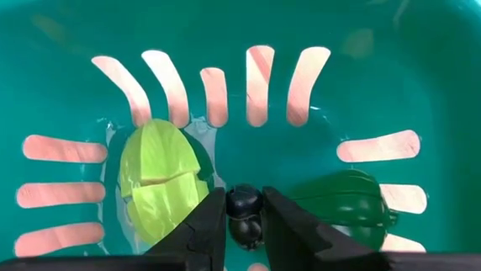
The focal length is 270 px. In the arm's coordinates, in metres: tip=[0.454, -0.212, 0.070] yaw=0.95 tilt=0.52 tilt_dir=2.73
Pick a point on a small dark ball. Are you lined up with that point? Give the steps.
Small dark ball: at (244, 196)
Spot straight below the gripper: (247, 198)
Gap right in the picture ≈ -0.001 m
Gap up in the picture ≈ 0.002 m
Picture right, in the arm's axes = (cos(yaw), sin(yaw)) = (cos(0.95), sin(0.95)) = (0.582, 0.813)
Picture up, in the arm's axes = (-sin(yaw), cos(yaw)) = (-0.813, 0.582)
Move = gap right * picture right + gap up * picture up = -0.001 * (0.582, 0.813) + 0.002 * (-0.813, 0.582) = (-0.002, 0.000) m
Target = tip + move = (0.454, -0.212) + (-0.002, 0.000) = (0.452, -0.212) m
Length of the move = sqrt((-0.002)^2 + 0.000^2) = 0.002 m
Lined up (within 0.02 m)? 0.002 < 0.02, so yes
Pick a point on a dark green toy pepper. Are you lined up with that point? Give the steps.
Dark green toy pepper: at (341, 197)
Spot straight below the gripper: (247, 198)
Gap right in the picture ≈ 0.046 m
Gap up in the picture ≈ 0.001 m
Picture right, in the arm's axes = (cos(yaw), sin(yaw)) = (cos(0.95), sin(0.95)) = (0.582, 0.813)
Picture up, in the arm's axes = (-sin(yaw), cos(yaw)) = (-0.813, 0.582)
Move = gap right * picture right + gap up * picture up = 0.046 * (0.582, 0.813) + 0.001 * (-0.813, 0.582) = (0.026, 0.038) m
Target = tip + move = (0.454, -0.212) + (0.026, 0.038) = (0.480, -0.174) m
Length of the move = sqrt(0.026^2 + 0.038^2) = 0.046 m
Lined up (within 0.02 m)? 0.046 >= 0.02, so no
